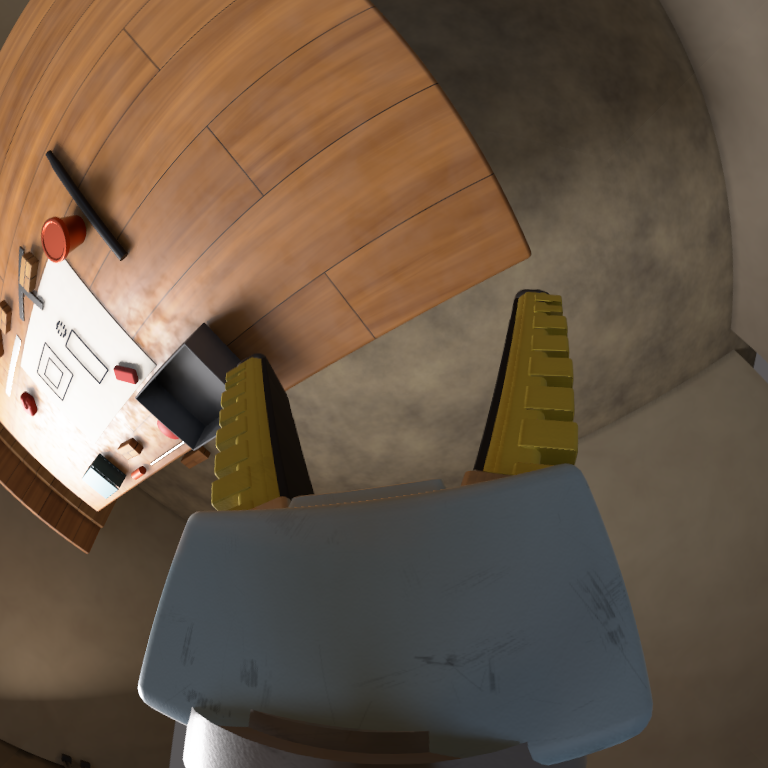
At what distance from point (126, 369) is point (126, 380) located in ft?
0.072

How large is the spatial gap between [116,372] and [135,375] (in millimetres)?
43

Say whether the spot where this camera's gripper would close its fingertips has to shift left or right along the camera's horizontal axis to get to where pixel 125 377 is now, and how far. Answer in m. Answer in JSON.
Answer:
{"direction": "left", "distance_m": 0.462}

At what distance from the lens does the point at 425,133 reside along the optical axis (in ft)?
0.909

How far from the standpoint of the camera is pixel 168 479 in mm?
2012

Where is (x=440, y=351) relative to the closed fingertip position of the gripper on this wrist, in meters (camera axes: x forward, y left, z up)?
(1.182, -0.226, 0.116)

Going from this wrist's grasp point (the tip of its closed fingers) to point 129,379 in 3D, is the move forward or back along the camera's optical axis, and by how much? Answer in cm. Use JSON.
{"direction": "forward", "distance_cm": 32.6}

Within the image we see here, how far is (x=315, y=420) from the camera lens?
1.574 metres

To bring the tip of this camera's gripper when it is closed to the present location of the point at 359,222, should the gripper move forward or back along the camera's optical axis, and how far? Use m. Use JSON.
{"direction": "forward", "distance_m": 0.202}

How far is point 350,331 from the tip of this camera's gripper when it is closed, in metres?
0.299

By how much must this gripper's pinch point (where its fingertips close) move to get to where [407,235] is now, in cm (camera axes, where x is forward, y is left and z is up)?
(21.1, -2.4, 15.4)

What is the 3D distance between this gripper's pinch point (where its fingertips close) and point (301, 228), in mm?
281

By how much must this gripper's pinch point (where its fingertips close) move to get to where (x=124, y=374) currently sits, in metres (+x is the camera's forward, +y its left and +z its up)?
(0.319, 0.460, 0.002)

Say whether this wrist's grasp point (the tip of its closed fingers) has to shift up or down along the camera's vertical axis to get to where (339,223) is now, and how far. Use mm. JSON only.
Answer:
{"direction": "up", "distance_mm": 167}

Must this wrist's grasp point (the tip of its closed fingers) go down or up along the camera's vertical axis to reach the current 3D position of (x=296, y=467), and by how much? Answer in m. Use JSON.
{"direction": "down", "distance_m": 0.041}

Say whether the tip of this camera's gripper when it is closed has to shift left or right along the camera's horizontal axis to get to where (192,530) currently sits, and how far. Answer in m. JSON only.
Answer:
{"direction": "left", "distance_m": 0.042}

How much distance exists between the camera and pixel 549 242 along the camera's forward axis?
101.9 cm

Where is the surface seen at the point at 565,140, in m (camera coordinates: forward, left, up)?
(0.782, -0.610, 0.819)

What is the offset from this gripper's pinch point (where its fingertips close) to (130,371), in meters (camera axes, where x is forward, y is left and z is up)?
(0.319, 0.444, 0.007)
